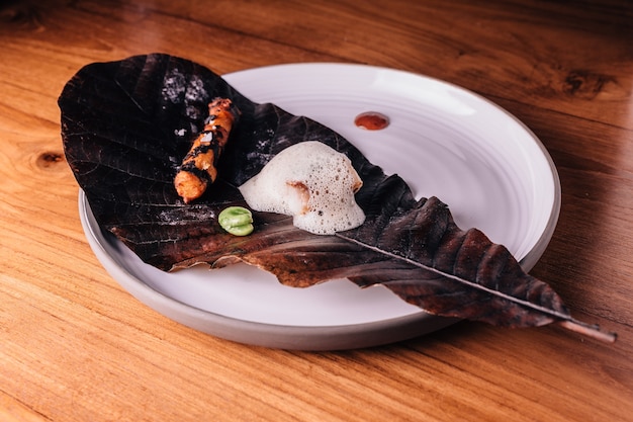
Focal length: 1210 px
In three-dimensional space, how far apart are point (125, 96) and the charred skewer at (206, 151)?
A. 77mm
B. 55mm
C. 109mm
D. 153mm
A
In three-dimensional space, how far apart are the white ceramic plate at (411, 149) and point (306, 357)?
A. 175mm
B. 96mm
A
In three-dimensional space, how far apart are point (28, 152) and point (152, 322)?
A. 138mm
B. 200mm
B
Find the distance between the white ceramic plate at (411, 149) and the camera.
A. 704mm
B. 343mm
A
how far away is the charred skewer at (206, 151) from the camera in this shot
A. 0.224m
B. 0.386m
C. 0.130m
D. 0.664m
D
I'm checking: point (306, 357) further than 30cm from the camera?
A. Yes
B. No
A
